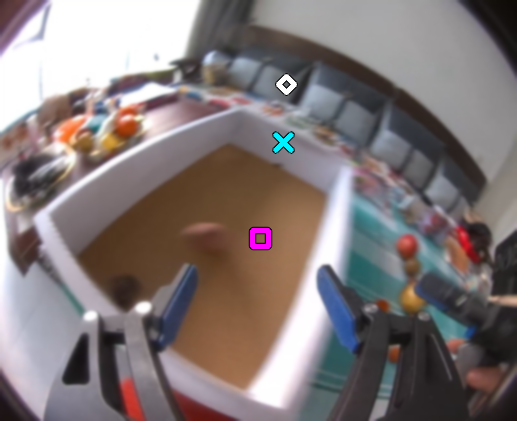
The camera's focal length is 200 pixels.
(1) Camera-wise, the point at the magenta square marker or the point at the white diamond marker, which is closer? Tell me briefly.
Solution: The point at the magenta square marker, it seems.
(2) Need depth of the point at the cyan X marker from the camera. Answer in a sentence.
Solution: It's 44.7 centimeters away.
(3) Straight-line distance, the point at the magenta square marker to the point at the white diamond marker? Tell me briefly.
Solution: Best guess: 130.5 centimeters.
